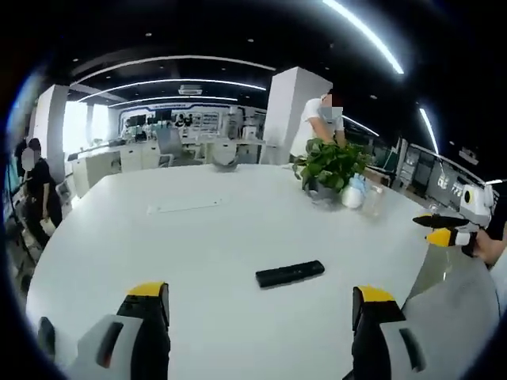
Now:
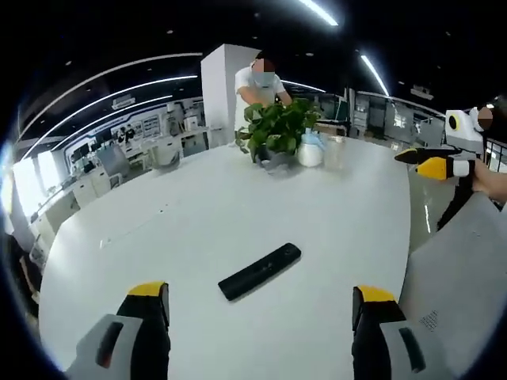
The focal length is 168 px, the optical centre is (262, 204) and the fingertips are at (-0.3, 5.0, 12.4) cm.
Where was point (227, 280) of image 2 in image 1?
[264, 272]
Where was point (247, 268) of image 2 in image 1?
[281, 268]
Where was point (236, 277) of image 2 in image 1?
[271, 272]
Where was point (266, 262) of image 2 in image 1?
[297, 268]
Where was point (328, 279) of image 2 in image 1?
[340, 295]
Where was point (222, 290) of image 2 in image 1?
[257, 278]
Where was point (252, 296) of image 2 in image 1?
[280, 289]
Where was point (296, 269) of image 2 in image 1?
[318, 281]
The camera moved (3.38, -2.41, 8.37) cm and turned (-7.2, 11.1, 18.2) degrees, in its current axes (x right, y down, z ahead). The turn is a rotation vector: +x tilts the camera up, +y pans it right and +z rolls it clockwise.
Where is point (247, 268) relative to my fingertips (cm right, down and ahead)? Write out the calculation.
In image 1: (281, 268)
Lens distortion: small
With the camera's turn undone = (281, 268) rotated by (7.2, -11.1, -18.2) degrees = (264, 241)
Parallax in y = 241 - 268 = -27 px
Pixels from centre = 241 - 204 = 37 px
Depth = (focal length * move down - pixels from centre * move ahead) / parallax = (168 * (-2.41) - 37 * 8.37) / (-27) = (-404.88 - 309.69) / (-27) = -714.57 / (-27) = 26.5 cm
Right of the camera: about -2.6 cm
Down from the camera: about 10.7 cm
Offset = (right, down, depth) - fingertips = (-2.6, 10.7, 26.5) - (-0.3, 5.0, 12.4) = (-2.3, 5.7, 14.1) cm
Between the fingers? no
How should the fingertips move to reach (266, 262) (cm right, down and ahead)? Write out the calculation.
In image 1: (297, 268)
Lens distortion: too large to triangulate
Depth by eye: about 27.2 cm
Right of the camera: about 0.7 cm
Down from the camera: about 9.8 cm
Offset = (right, down, depth) - fingertips = (0.7, 9.8, 27.2) - (-0.3, 5.0, 12.4) = (1.0, 4.8, 14.8) cm
Between the fingers? no
